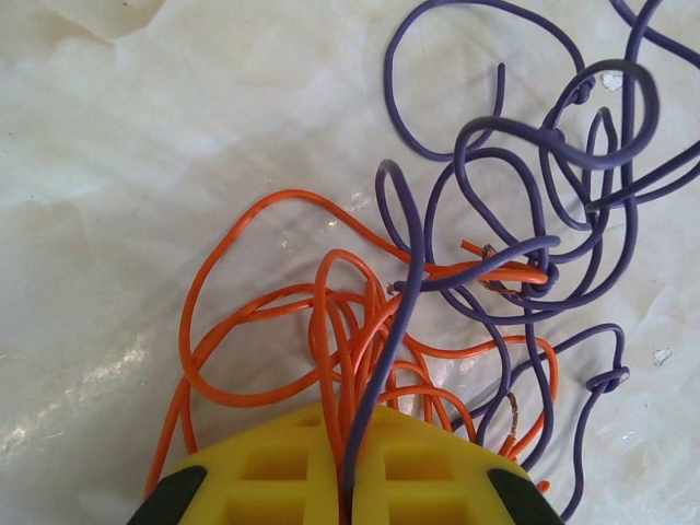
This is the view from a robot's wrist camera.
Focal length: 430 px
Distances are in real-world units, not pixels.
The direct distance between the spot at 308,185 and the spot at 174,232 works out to 3.0 cm.
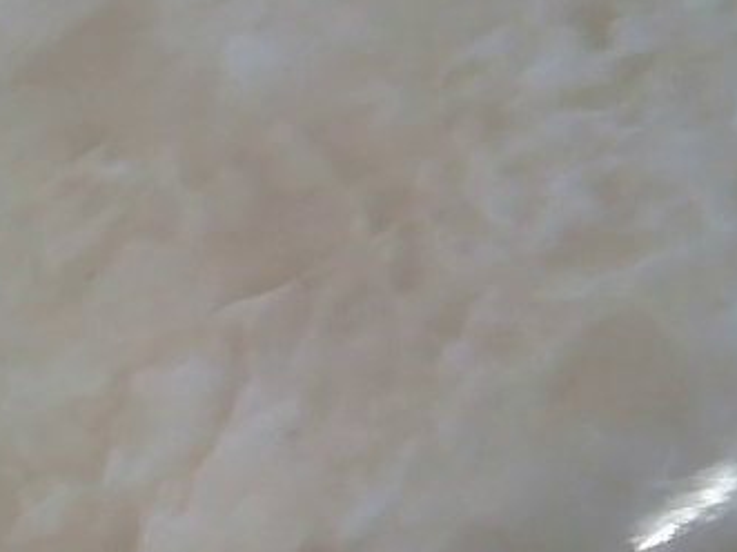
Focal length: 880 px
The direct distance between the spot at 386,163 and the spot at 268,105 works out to 3.8 cm.
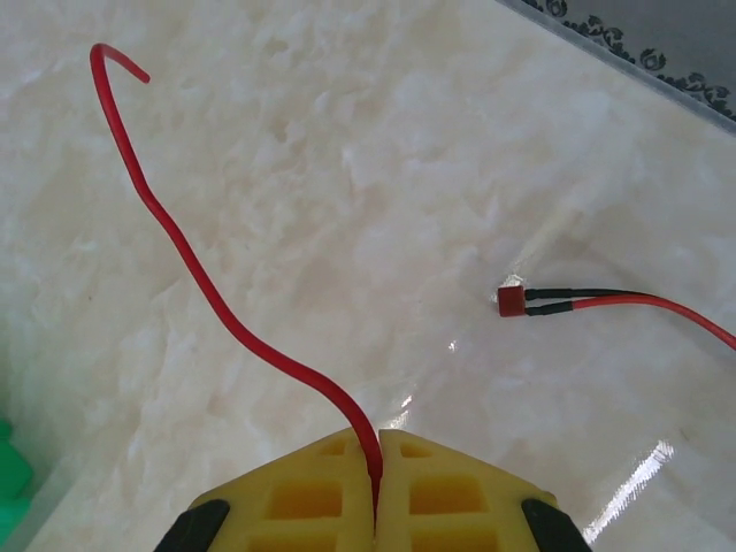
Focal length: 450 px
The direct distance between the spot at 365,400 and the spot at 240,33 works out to 21.2 cm.
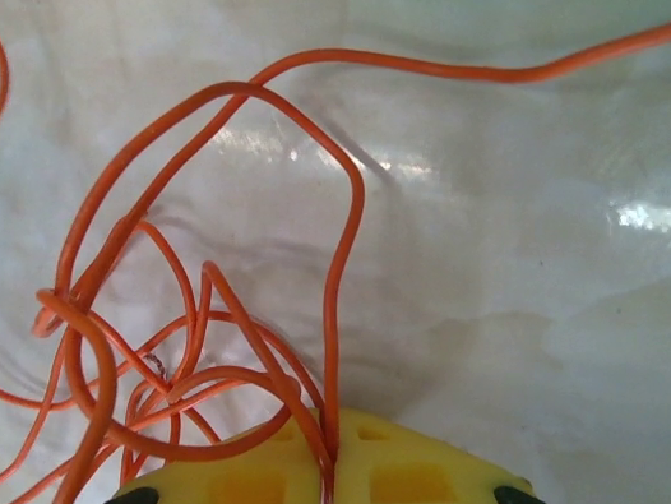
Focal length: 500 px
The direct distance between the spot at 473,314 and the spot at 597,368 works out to 2.0 cm.
